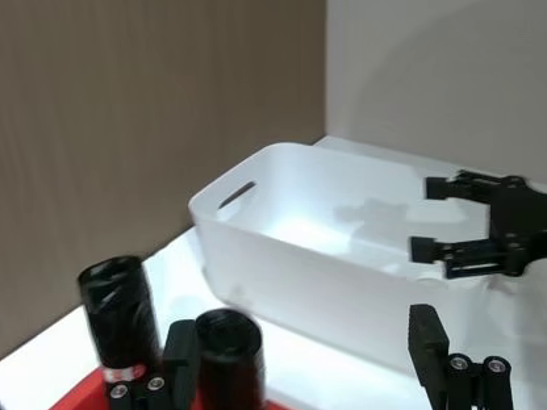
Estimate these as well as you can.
Along the camera's viewing axis, point [149, 275] is 63.3 centimeters out.
Point [328, 137] appears at a camera distance of 96.0 centimeters.
The Euclidean distance from point [250, 126] to point [328, 137] measures 23.3 centimeters.
From the camera's viewpoint, the closer of point [250, 126] and point [111, 317] is point [111, 317].
Point [208, 21] has a depth from the camera of 63.6 centimeters.
Seen from the camera, point [91, 199] lies at a depth of 56.7 centimeters.
